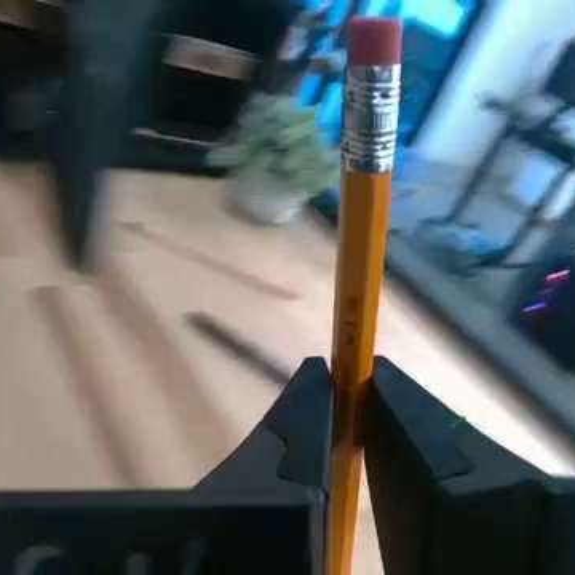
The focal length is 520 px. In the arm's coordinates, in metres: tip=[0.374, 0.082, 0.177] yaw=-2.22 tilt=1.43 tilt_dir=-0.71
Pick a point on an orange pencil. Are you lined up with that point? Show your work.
Orange pencil: at (356, 273)
Going straight down, the gripper lands: below the image
Gap right in the image ≈ -0.011 m
Gap up in the image ≈ -0.011 m (measured parallel to the ground, though from here the point appears above the landing spot)
Image right, in the arm's axes = (cos(yaw), sin(yaw)) = (cos(-2.22), sin(-2.22)) = (-0.605, -0.797)
Image up, in the arm's axes = (-sin(yaw), cos(yaw)) = (0.797, -0.605)
Move = gap right × image right + gap up × image up = -0.011 × (-0.605, -0.797) + (-0.011) × (0.797, -0.605) = (-0.002, 0.015) m
Target = tip + move = (0.374, 0.082) + (-0.002, 0.015) = (0.372, 0.097) m
Length of the move = √((-0.002)² + 0.015²) = 0.015 m
Lined up (within 0.02 m)? 0.015 < 0.02, so yes
